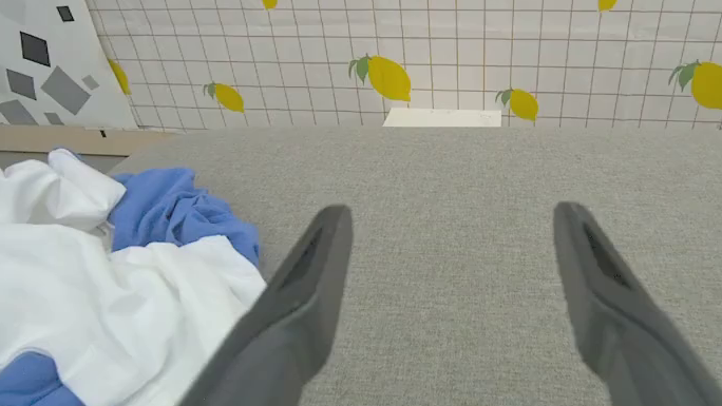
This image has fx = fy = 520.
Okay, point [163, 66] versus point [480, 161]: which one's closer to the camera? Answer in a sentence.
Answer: Point [480, 161] is closest.
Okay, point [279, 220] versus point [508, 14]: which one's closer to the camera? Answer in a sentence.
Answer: Point [279, 220] is closest.
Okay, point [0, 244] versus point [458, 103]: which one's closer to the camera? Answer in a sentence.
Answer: Point [0, 244] is closest.
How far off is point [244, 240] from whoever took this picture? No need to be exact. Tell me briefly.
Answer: About 31 centimeters from the camera.
